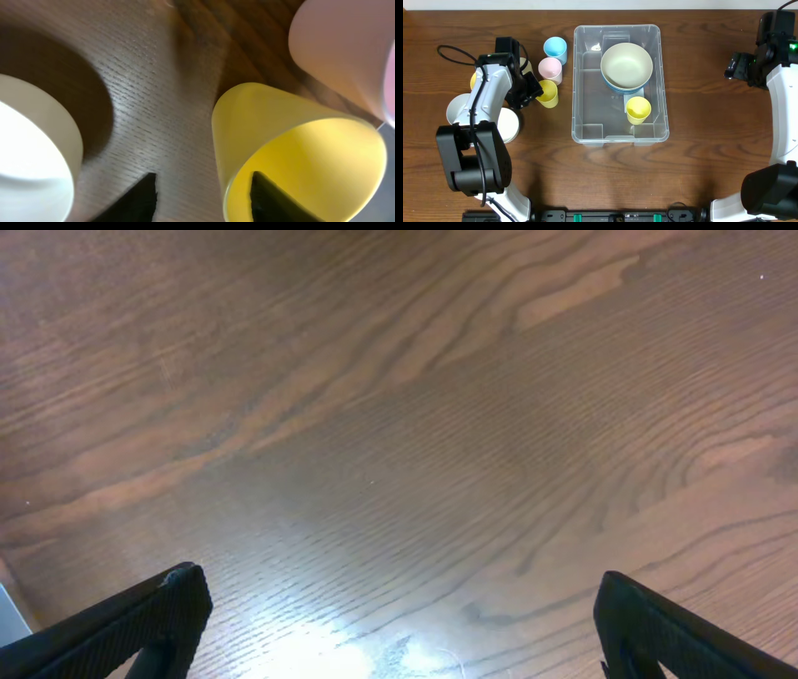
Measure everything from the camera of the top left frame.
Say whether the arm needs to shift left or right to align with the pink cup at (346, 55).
right

